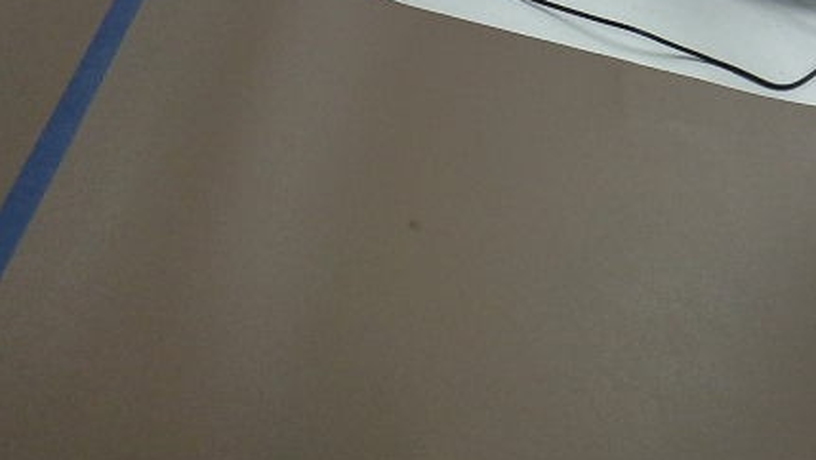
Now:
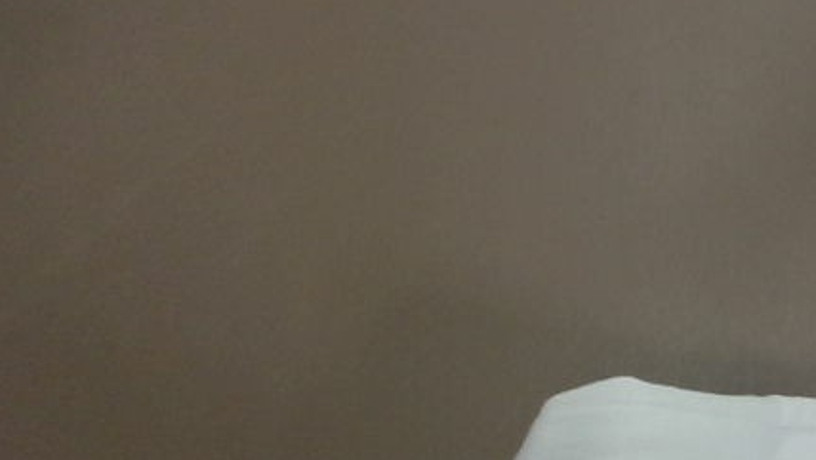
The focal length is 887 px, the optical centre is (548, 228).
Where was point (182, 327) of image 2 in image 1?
out of view
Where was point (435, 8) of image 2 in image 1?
[423, 429]
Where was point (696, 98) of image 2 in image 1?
out of view
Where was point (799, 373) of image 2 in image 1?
out of view
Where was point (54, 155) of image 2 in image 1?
out of view
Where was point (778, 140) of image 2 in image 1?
out of view
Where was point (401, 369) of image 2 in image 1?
out of view
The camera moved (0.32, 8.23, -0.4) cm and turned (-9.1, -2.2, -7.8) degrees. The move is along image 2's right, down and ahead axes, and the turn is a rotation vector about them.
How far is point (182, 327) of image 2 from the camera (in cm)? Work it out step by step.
In image 1: out of view, so can't triangulate
Depth by eye ≈ 21.4 cm
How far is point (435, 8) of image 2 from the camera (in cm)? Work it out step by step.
In image 1: (423, 429)
Lens distortion: small
With the camera's turn undone = (423, 429) rotated by (9.1, 2.2, 7.8) degrees = (444, 269)
Parallax in y = 269 − 8 = 261 px
Pixels from centre = 269 − 228 = 41 px
Depth = (focal length × move down − pixels from centre × move ahead) / parallax = (887 × 8.23 − 41 × (-0.4)) / 261 = (7300.01 − (-16.4)) / 261 = 7316.41 / 261 = 28.0 cm
